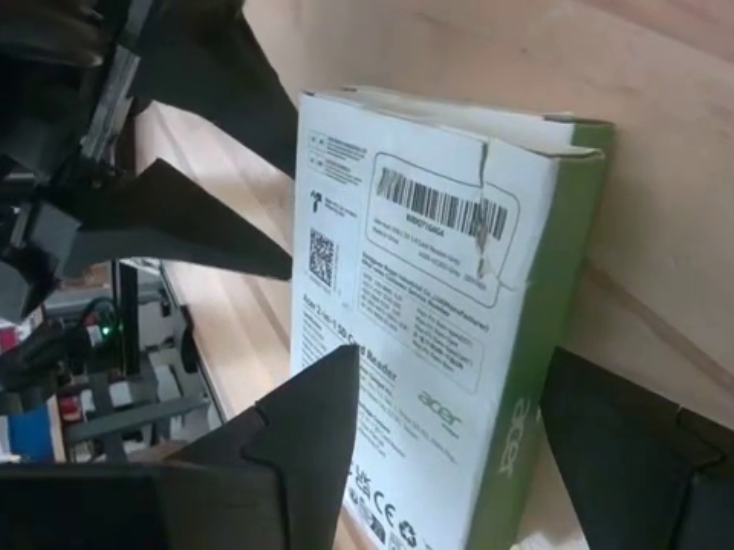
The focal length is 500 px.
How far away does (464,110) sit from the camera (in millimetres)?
104

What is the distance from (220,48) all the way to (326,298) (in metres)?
0.09

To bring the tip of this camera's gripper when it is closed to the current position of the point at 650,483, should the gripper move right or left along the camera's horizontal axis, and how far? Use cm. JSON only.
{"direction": "right", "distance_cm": 2.0}

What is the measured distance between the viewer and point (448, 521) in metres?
0.11

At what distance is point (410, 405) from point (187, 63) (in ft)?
0.40

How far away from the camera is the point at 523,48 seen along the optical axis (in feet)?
0.32

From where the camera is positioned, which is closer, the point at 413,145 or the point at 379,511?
the point at 413,145

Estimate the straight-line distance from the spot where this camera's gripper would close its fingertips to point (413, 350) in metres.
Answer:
0.009

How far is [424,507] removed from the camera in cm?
11.6

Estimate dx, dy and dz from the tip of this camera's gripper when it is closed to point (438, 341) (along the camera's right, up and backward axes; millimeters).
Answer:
(-4, 5, 5)

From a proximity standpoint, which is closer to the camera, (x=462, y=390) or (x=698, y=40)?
(x=698, y=40)

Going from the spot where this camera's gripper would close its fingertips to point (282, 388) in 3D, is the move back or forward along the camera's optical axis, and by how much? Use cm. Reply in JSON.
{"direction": "back", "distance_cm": 2.5}

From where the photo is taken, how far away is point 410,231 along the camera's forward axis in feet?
0.34

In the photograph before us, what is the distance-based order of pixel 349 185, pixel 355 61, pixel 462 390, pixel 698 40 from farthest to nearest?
pixel 355 61 > pixel 349 185 > pixel 462 390 > pixel 698 40

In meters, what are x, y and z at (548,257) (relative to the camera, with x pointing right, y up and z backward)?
(0.031, 0.003, -0.083)

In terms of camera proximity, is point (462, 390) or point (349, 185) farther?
point (349, 185)

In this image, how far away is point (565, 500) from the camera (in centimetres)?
10.8

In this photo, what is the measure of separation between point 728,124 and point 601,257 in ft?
0.10

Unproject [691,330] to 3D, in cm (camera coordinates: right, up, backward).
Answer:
(5.4, -0.9, -7.8)

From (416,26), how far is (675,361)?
0.315ft

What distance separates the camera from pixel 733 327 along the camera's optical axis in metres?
0.07

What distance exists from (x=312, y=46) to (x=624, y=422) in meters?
0.15

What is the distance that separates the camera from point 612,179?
0.09 meters

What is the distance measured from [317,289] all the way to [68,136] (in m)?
0.10

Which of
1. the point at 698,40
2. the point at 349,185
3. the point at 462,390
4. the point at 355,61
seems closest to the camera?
the point at 698,40

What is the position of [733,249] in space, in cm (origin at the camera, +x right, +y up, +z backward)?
(5.7, 0.4, -7.2)

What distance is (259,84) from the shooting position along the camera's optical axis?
16.6 centimetres
